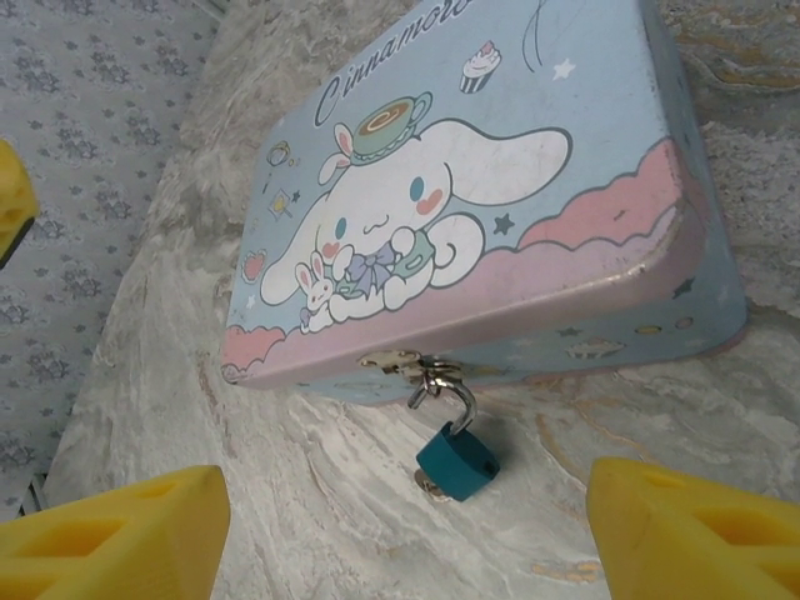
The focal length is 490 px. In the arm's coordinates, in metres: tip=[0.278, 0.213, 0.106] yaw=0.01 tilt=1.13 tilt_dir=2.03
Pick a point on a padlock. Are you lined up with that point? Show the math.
Padlock: pixel (459, 465)
Going straight down, the gripper lands at: (606, 515)
Offset right in the image ≈ -0.039 m
Offset up in the image ≈ 0.017 m
Image right, in the arm's axes = (cos(yaw), sin(yaw)) = (cos(0.01), sin(0.01)) = (1.000, 0.010)
Image up, in the arm's axes = (-sin(yaw), cos(yaw)) = (-0.010, 1.000)
Move = offset right × image right + offset up × image up = -0.039 × (1.000, 0.010) + 0.017 × (-0.010, 1.000) = (-0.039, 0.017) m
Target = tip + move = (0.278, 0.213) + (-0.039, 0.017) = (0.239, 0.230) m
Distance to move = √((-0.039)² + 0.017²) = 0.043 m
Lined up (within 0.02 m)? 0.043 ≥ 0.02, so no
